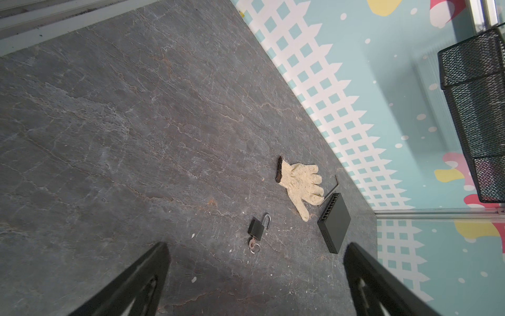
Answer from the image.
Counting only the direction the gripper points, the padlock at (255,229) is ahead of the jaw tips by 19.7 cm.
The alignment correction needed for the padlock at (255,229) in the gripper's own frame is 0.3 cm right and 20.7 cm down.
